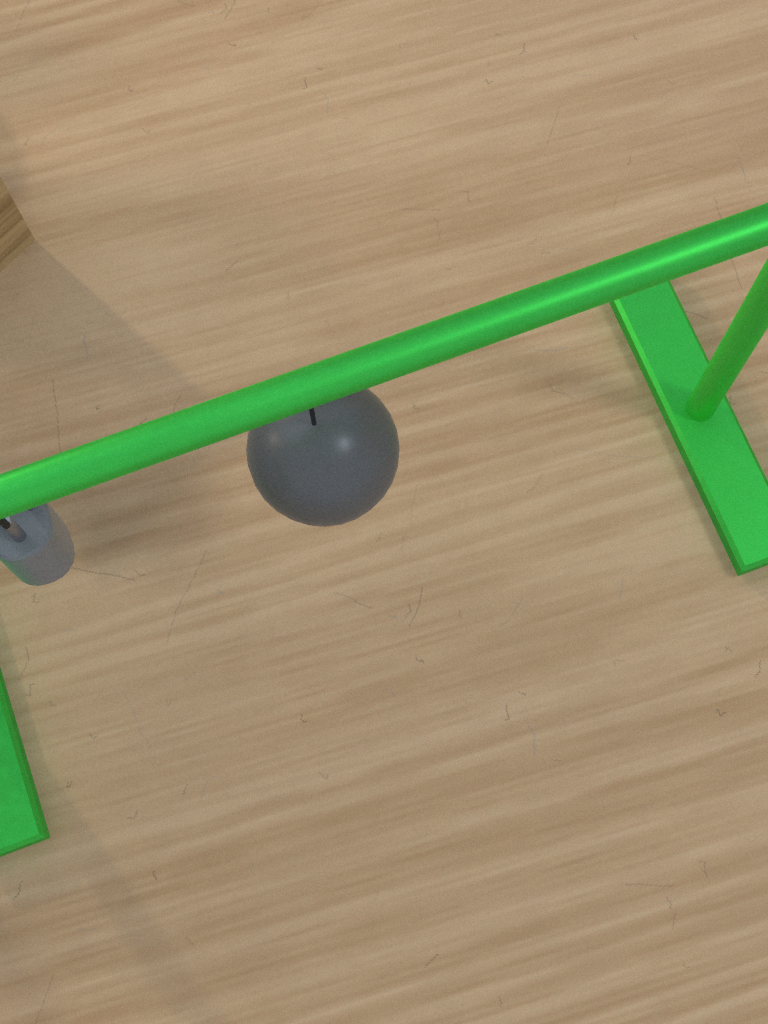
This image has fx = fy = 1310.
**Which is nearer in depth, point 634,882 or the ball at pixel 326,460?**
The ball at pixel 326,460 is closer to the camera.

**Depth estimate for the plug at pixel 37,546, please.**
It's roughly 0.457 m from the lens.

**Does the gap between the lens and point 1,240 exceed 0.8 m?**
no

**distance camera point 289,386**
It's about 0.421 m away.

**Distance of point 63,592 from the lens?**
I'd say 0.616 m.

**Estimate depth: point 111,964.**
About 0.568 m.

